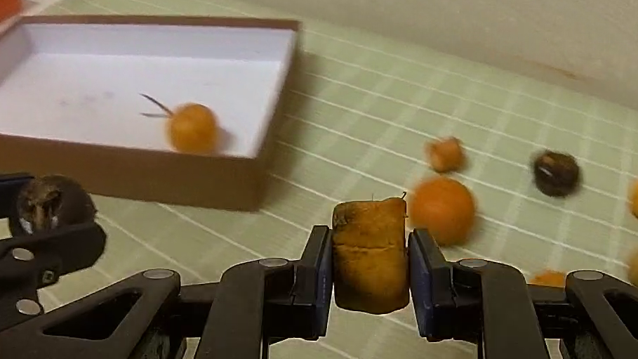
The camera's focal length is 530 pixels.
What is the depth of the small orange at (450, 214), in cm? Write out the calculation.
True span: about 4.3 cm
Opposite edges: (413, 189), (471, 228)
Span in the image = sqrt((471 - 413)^2 + (228 - 189)^2) = 70 px
Distance = focal length * true span / span in the image = 530 * 4.3 / 70 = 32.6 cm
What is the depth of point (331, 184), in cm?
37.0
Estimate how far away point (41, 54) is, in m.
0.51
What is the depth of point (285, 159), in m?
0.39
